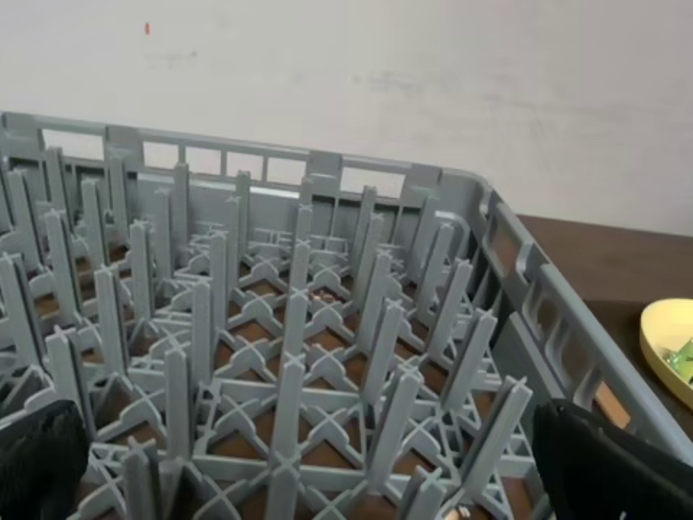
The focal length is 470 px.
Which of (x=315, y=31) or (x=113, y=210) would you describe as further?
(x=315, y=31)

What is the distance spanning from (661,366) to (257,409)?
1.034 feet

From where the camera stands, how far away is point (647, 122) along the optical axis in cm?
60.2

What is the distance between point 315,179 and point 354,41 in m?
0.194

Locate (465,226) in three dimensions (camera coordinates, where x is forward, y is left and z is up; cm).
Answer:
(45.5, -11.1, 3.2)

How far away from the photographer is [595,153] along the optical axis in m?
0.618

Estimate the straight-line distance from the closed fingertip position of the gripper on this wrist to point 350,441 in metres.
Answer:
0.194

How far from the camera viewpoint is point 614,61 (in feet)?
1.846

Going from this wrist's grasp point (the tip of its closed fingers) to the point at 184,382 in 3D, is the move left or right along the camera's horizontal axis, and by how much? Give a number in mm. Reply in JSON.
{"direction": "left", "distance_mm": 65}

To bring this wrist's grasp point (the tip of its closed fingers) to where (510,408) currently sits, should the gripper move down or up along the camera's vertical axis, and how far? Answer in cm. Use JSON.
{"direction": "down", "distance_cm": 3.7}

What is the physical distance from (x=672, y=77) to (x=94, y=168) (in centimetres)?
64.8

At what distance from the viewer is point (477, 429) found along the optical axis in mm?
297

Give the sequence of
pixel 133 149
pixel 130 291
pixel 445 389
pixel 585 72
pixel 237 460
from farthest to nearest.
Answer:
pixel 585 72
pixel 133 149
pixel 130 291
pixel 445 389
pixel 237 460

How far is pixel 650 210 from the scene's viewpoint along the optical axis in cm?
66.3

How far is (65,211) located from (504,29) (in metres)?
0.498

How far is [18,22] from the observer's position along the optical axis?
0.493 m

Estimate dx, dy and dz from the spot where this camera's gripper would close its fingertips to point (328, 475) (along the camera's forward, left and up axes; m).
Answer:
(0.155, 0.001, -0.082)

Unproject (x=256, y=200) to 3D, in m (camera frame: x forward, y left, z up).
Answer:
(0.448, 0.088, 0.058)

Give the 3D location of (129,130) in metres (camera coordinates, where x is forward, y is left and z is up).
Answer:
(0.413, 0.200, 0.119)

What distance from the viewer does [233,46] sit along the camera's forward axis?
522 mm

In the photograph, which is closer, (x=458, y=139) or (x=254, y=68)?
(x=254, y=68)

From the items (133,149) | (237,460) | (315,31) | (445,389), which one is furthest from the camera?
(315,31)

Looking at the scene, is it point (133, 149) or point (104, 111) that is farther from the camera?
point (104, 111)

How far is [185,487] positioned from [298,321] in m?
0.104

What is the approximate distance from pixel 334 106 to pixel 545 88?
0.249 metres

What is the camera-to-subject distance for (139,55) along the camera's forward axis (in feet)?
1.701

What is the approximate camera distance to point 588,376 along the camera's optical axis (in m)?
0.257
